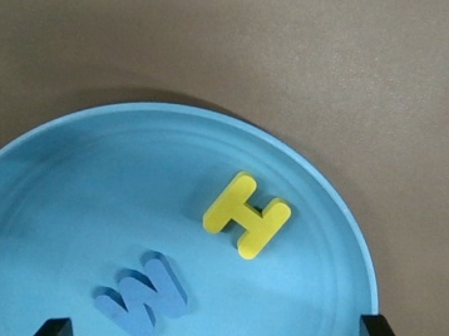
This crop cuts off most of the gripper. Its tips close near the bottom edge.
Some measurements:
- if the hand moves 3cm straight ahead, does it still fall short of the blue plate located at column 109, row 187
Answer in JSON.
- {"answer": true}
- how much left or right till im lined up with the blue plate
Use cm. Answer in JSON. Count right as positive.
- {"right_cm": -5.2}
